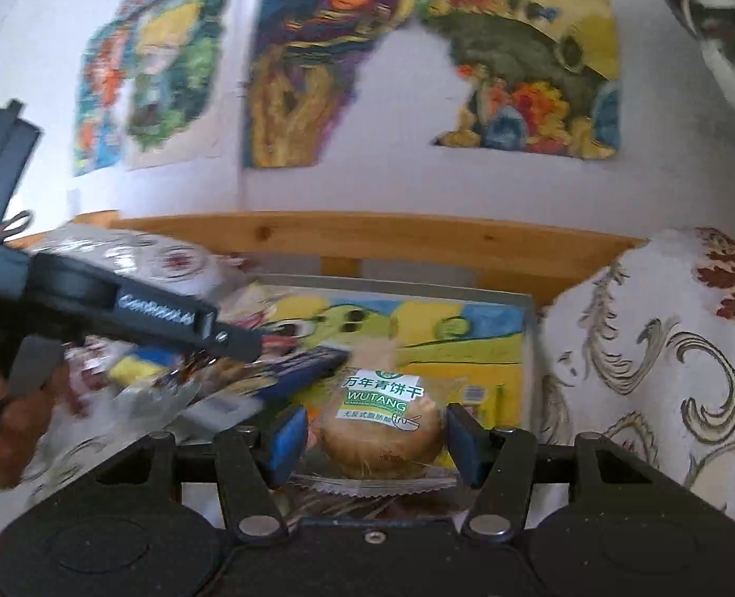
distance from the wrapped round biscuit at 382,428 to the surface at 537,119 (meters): 0.448
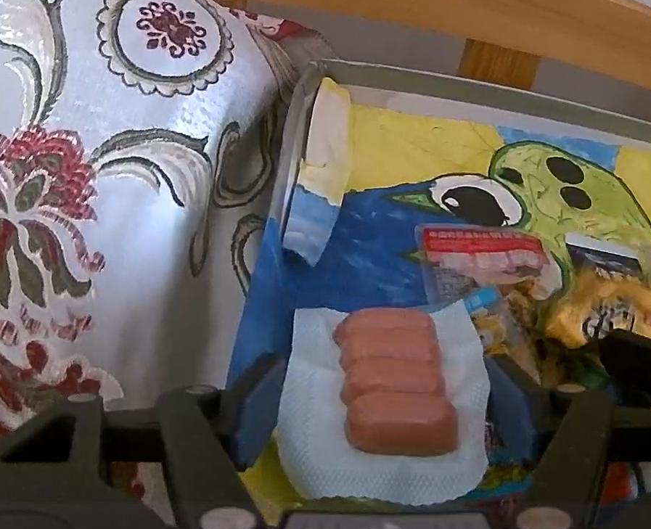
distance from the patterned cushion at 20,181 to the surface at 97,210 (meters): 0.030
